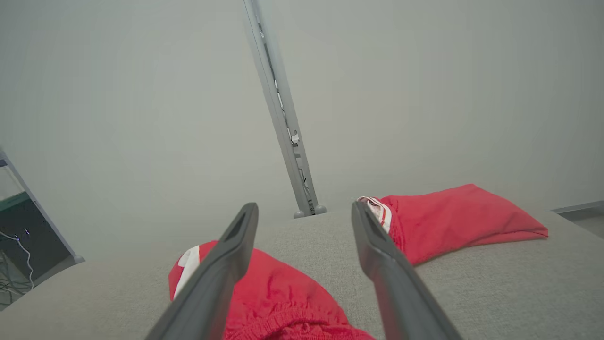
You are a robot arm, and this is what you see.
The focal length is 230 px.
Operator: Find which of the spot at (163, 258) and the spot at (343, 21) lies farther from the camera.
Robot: The spot at (343, 21).
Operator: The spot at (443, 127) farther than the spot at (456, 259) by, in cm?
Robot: 39.6cm.
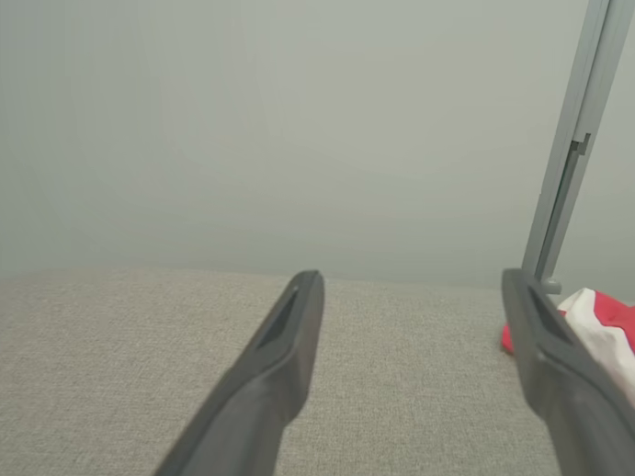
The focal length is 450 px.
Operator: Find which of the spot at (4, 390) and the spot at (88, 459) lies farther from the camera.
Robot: The spot at (4, 390).
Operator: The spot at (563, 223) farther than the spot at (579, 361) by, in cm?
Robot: 64.3cm.
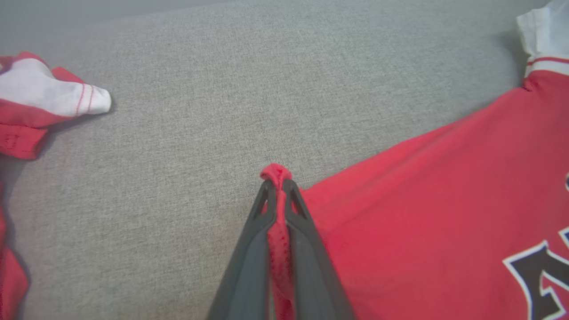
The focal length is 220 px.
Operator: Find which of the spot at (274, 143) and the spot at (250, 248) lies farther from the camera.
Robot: The spot at (274, 143).
